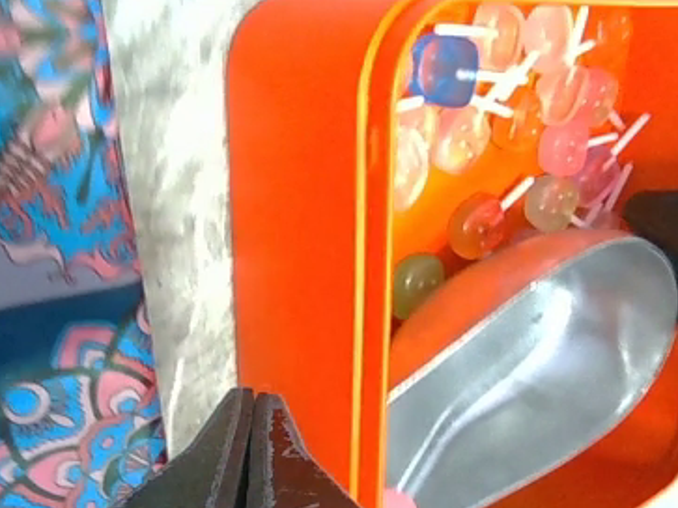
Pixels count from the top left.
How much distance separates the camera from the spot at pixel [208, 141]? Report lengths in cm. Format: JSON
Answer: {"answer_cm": 19.0}
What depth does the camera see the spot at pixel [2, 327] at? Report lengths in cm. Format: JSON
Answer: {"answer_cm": 16.1}
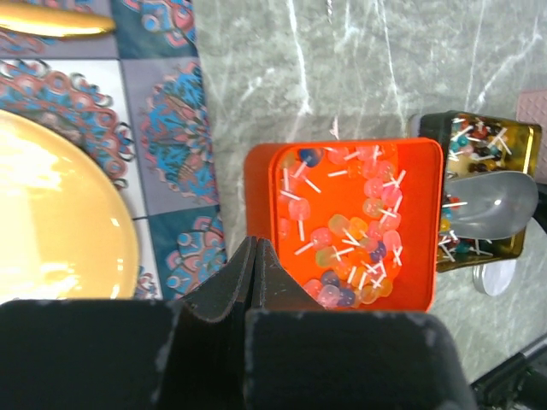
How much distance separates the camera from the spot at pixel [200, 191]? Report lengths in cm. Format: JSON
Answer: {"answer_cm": 27.1}
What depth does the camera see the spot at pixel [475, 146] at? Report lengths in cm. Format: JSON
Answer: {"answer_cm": 40.8}
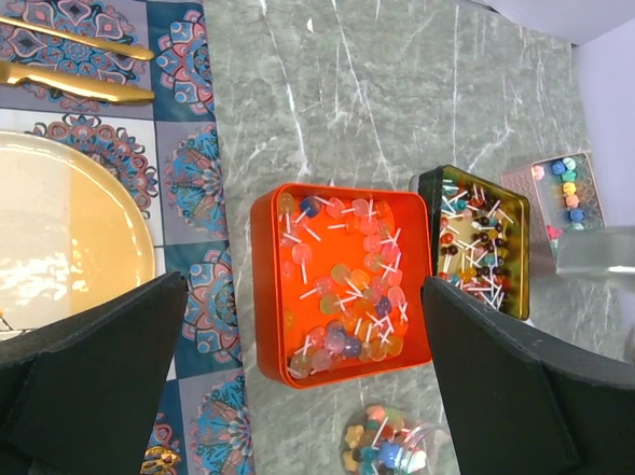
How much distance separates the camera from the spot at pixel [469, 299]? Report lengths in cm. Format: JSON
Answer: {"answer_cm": 11.6}
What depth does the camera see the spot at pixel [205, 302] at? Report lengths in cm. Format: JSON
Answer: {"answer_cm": 38.3}
